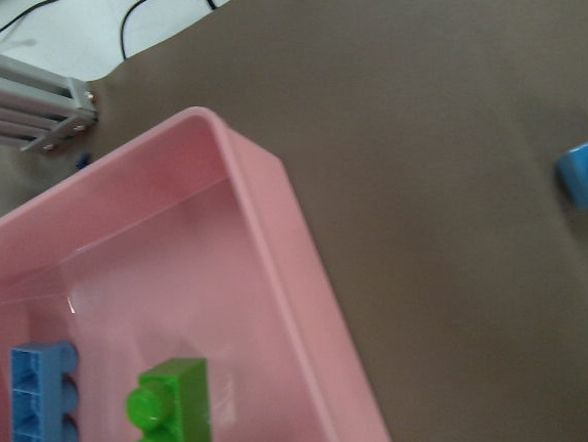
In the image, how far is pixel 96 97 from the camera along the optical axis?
0.369 meters

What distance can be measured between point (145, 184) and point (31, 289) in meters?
0.182

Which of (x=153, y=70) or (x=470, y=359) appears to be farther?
(x=153, y=70)

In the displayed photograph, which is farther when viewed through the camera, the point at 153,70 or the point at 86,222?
the point at 153,70

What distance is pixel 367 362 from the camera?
0.995 feet

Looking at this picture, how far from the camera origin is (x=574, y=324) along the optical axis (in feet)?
0.870

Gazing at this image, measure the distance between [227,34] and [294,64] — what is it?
0.188ft

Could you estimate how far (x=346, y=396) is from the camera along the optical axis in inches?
9.76

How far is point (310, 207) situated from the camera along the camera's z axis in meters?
0.316

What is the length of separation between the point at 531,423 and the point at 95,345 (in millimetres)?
312

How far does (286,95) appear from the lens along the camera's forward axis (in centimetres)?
32.2

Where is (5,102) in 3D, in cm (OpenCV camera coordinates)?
(-18.9, -7.8, 31.1)

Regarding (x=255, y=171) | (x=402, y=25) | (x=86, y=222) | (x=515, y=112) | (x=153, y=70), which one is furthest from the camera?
(x=153, y=70)

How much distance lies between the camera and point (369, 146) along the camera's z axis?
30.3 centimetres

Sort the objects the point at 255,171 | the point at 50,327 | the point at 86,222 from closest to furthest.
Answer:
the point at 255,171 < the point at 86,222 < the point at 50,327

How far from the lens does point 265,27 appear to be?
1.073ft

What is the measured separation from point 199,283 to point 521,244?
21.5 cm

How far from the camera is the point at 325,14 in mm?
313

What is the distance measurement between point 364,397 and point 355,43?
222 mm

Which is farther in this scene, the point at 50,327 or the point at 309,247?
the point at 50,327

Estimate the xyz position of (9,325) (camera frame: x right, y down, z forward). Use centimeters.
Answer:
(-24.4, 9.0, 40.7)

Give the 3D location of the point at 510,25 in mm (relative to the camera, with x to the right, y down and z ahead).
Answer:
(127, -115, 275)

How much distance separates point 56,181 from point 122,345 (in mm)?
144
